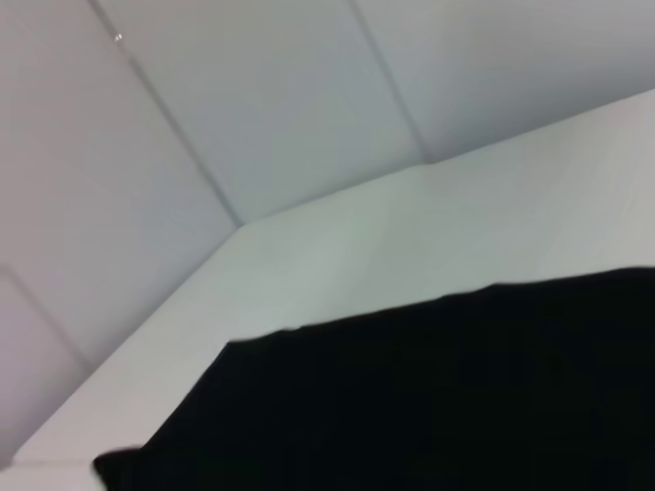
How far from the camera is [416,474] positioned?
1.334ft

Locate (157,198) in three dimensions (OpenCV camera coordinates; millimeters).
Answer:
(-294, -81, 1039)

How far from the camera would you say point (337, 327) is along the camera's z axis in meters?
0.638

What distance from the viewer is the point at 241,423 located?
0.566 meters

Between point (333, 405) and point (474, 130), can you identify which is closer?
point (333, 405)

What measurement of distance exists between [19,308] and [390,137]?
588 millimetres

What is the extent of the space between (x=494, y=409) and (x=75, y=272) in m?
0.705

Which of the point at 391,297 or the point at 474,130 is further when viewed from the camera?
the point at 474,130

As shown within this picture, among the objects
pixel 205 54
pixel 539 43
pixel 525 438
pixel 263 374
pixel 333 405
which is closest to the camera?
pixel 525 438

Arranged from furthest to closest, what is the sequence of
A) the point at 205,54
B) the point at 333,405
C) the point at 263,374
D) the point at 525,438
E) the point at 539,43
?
1. the point at 205,54
2. the point at 539,43
3. the point at 263,374
4. the point at 333,405
5. the point at 525,438

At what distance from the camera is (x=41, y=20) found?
923mm

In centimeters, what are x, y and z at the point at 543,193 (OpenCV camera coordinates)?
(23.0, -5.8, 68.1)

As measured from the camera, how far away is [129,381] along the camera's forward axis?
2.615 ft

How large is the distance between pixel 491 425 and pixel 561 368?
0.063 metres

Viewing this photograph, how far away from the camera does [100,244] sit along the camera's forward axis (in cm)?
95.8

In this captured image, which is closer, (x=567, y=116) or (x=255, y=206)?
(x=567, y=116)

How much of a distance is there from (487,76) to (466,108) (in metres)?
0.056

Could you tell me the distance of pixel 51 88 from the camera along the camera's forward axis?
3.030 ft

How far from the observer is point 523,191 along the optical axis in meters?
0.709

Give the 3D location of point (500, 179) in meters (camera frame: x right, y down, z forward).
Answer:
(0.209, -0.084, 0.775)

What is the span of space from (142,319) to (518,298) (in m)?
0.663

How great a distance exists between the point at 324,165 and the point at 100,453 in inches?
22.09

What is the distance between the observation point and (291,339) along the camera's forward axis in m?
0.668
